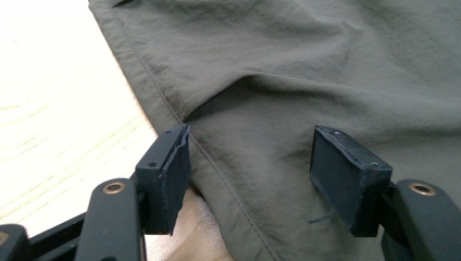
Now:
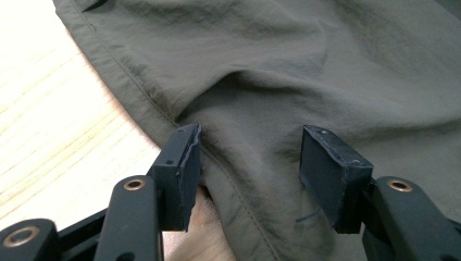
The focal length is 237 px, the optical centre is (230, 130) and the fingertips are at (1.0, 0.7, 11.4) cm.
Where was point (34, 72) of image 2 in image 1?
[73, 65]
